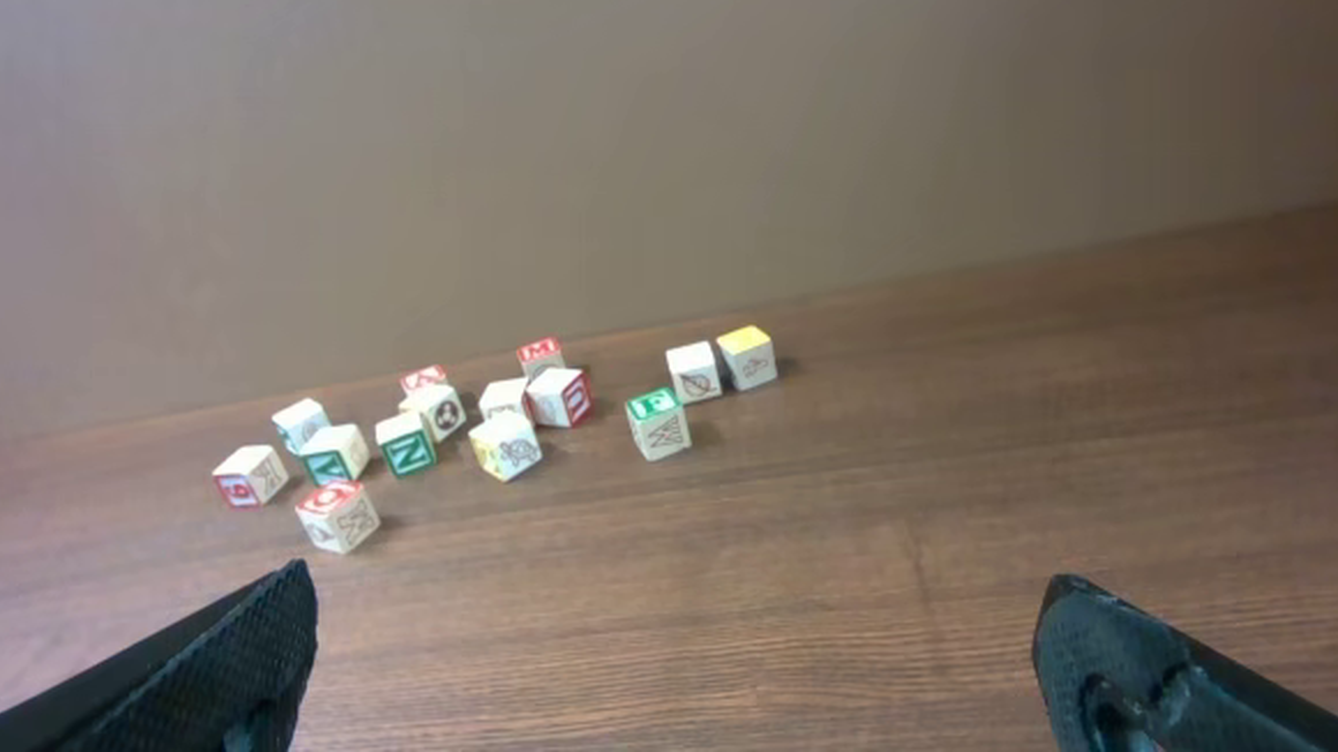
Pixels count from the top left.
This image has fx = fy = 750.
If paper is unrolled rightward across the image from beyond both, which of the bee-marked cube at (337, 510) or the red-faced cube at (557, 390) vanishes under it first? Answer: the bee-marked cube
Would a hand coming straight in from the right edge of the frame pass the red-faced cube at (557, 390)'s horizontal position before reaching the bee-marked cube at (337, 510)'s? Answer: yes
